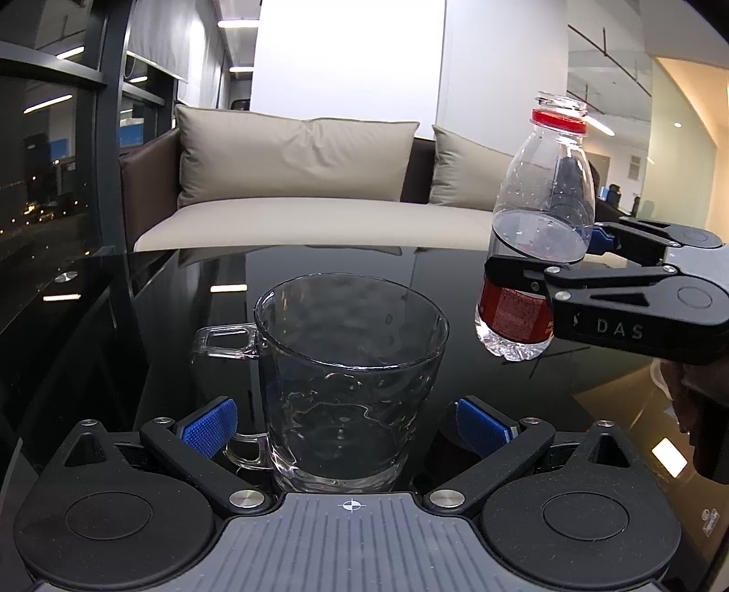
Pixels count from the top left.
Of the pair the uncapped plastic bottle at x=540, y=219 and the glossy black table at x=151, y=328, the one farther out is the glossy black table.
Of the pair the spot at x=453, y=442 and the spot at x=183, y=80, the one farther out is the spot at x=183, y=80.
Of the pair the spot at x=390, y=284 and the spot at x=451, y=457, the one farther out is the spot at x=451, y=457.
Of the pair the spot at x=377, y=370 and the spot at x=348, y=260, the one farther out is the spot at x=348, y=260.
The photo places the spot at x=554, y=446 at a depth of 0.077 m.
The spot at x=183, y=80 and the glossy black table at x=151, y=328 are 3.152 m apart.
The spot at x=390, y=284 and the uncapped plastic bottle at x=540, y=219 sit about 0.087 m from each other.
In the real scene, the spot at x=451, y=457 and the spot at x=453, y=442 are separated by 0.013 m, point to point.
